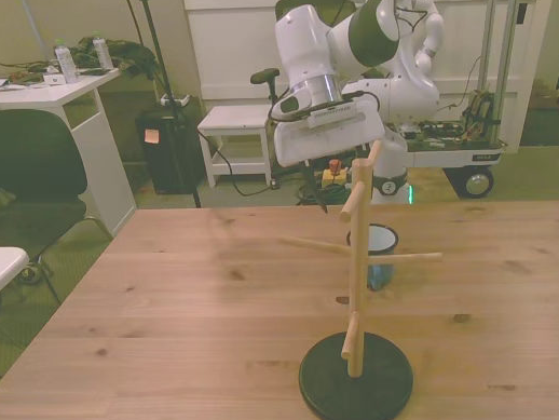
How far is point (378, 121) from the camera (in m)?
0.767
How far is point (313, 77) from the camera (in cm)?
71.9
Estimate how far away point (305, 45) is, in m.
0.712
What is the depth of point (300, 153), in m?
0.744
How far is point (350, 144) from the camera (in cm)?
76.1
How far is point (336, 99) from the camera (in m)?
0.732
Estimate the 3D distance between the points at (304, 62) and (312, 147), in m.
0.141
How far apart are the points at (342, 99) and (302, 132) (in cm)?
9.0
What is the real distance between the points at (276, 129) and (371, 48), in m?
0.209
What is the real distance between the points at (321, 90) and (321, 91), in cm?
0.2
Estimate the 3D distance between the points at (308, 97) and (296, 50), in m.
0.081
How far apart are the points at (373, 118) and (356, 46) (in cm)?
12.2
